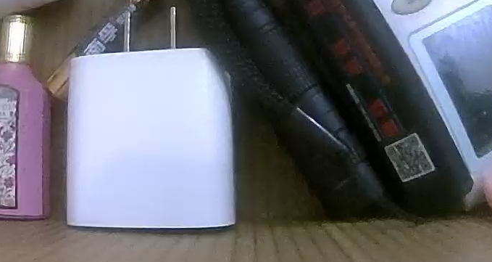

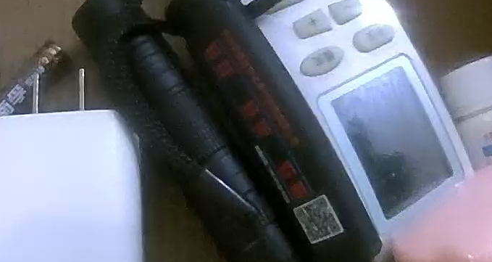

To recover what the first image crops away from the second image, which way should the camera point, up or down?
up

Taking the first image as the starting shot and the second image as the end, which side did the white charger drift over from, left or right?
right

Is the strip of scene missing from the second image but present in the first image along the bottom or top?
bottom

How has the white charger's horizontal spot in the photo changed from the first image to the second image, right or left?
left

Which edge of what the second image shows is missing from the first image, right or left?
right

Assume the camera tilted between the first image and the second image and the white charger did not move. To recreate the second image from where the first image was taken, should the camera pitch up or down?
up

